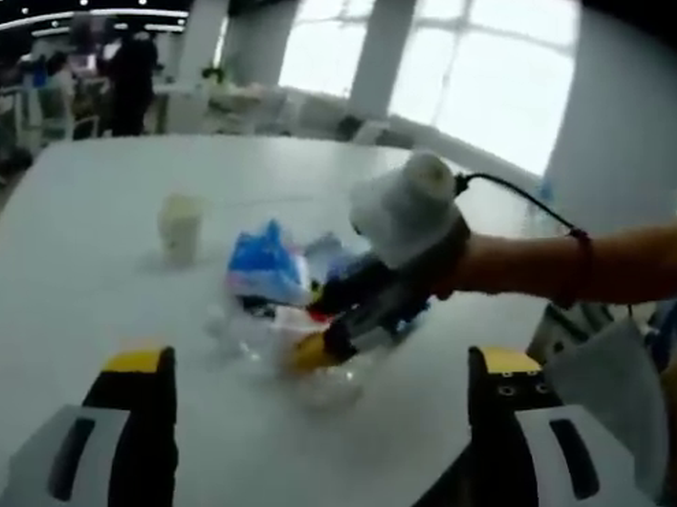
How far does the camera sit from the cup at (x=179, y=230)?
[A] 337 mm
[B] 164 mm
[A] 337 mm
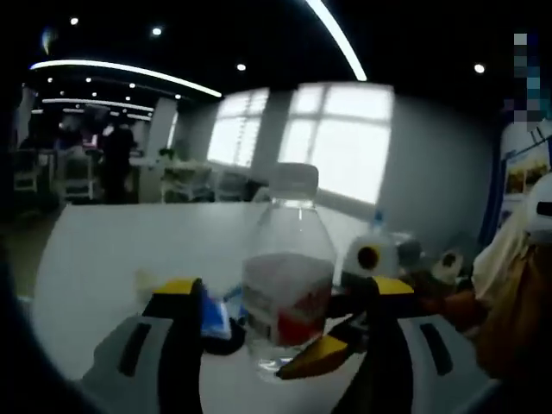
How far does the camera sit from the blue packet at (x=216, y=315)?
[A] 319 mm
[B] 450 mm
[A] 319 mm
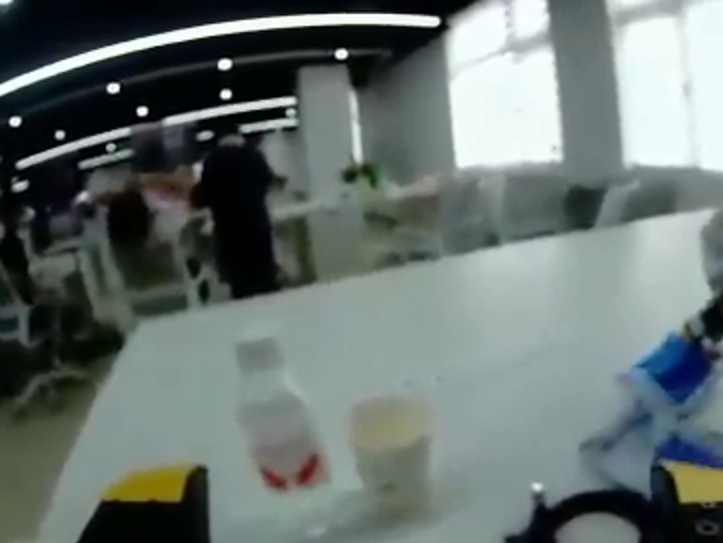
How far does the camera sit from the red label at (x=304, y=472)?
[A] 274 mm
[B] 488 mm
[A] 274 mm
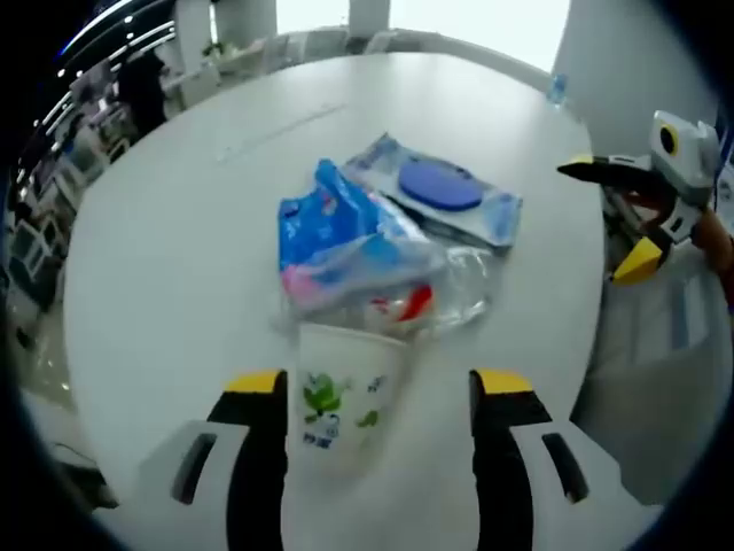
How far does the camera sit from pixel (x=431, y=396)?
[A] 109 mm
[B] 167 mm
[B] 167 mm
